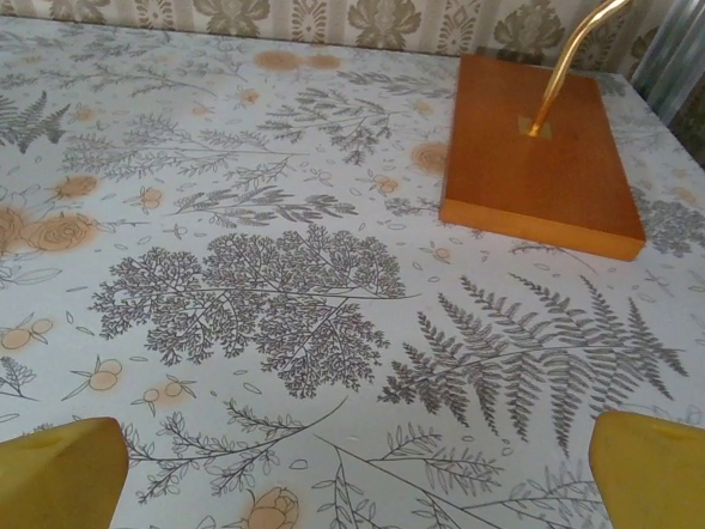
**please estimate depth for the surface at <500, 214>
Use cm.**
Depth: 28.0 centimetres.

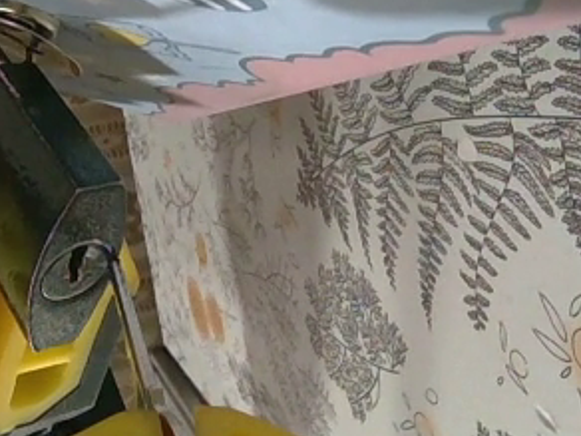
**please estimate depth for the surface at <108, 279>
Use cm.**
Depth: 11.0 centimetres.

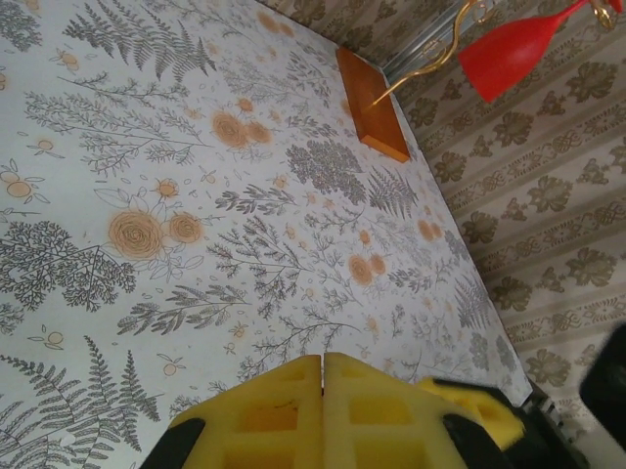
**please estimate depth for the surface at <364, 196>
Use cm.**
Depth: 54.5 centimetres.

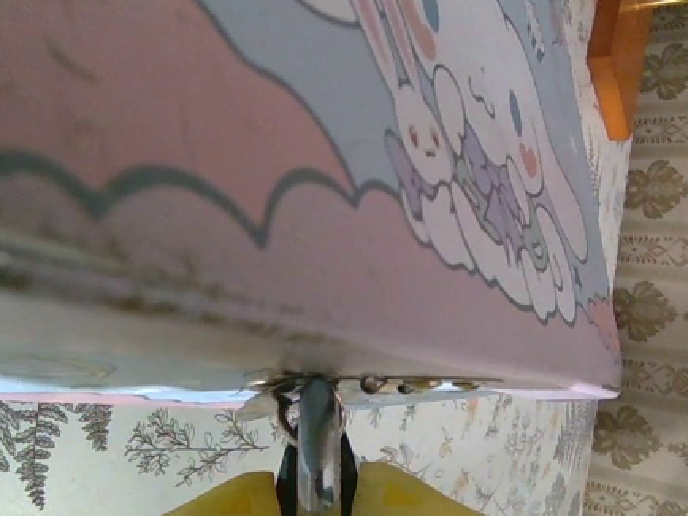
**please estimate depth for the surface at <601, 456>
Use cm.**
Depth: 69.5 centimetres.

